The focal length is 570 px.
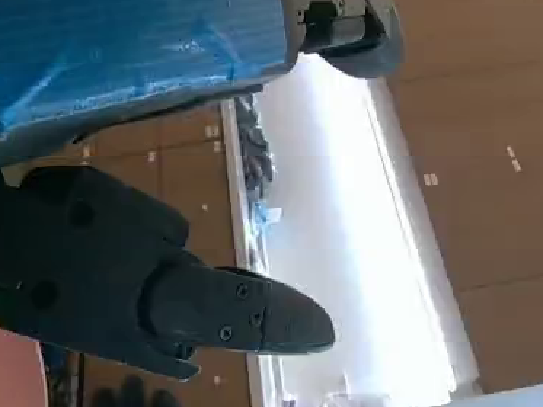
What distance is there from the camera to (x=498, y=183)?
2.10m

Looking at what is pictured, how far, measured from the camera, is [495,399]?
3.174 ft

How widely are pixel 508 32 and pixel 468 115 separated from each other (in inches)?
20.96

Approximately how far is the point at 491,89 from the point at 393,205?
671mm

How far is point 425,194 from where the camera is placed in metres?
2.12

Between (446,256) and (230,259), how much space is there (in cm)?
76.0

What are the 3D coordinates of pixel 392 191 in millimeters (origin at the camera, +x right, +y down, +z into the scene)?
(474, -48, 2213)

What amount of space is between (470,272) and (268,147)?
1003 mm

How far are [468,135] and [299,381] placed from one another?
1152 millimetres

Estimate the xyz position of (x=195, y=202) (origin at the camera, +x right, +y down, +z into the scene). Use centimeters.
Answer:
(-28.2, -0.3, 217.7)

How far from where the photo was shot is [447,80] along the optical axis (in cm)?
239.4

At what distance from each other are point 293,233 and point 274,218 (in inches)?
3.83

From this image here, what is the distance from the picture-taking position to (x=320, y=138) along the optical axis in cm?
245.5

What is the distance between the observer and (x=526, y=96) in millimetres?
2297

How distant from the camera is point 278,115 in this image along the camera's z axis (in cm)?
255.1

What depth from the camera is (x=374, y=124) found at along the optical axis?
238.2cm

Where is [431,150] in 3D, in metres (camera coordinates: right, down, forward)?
(0.632, -0.209, 2.218)

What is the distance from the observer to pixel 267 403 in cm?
175.6

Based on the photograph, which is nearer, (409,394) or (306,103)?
(409,394)
